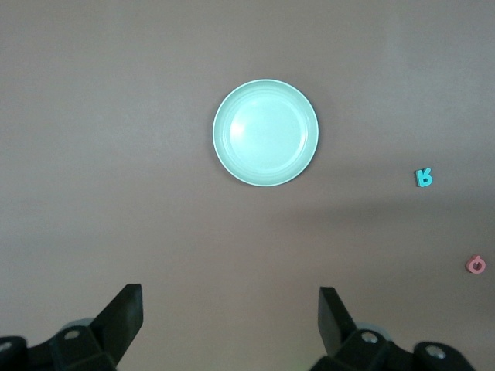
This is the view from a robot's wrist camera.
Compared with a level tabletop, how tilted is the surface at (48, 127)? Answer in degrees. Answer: 0 degrees
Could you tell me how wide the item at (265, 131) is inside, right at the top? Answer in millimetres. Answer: 188 millimetres
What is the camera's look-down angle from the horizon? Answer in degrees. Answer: 82 degrees
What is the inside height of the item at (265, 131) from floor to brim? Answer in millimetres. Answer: 20 millimetres
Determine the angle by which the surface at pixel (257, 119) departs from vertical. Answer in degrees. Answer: 90 degrees
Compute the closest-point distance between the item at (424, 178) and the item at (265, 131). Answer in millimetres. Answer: 210 millimetres
